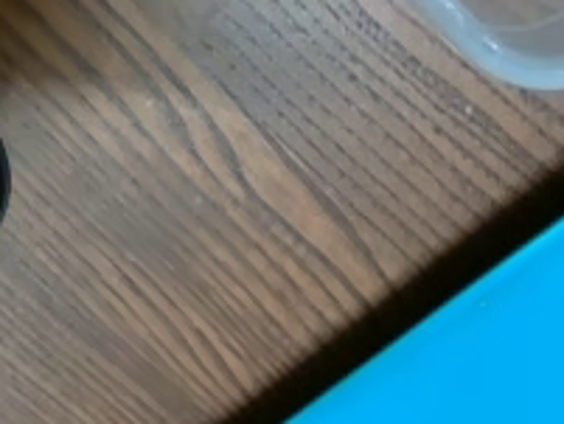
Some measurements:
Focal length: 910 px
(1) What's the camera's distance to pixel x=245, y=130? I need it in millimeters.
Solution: 249 mm from the camera.
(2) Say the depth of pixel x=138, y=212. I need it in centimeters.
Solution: Pixel x=138, y=212 sits about 25.2 cm away.
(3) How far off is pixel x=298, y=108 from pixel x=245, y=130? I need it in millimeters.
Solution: Straight line: 15 mm.
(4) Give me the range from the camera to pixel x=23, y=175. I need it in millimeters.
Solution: Estimated at 239 mm.
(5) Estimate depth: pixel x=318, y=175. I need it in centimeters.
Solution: I'd say 26.0 cm.
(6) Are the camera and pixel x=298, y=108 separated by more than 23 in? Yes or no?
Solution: no
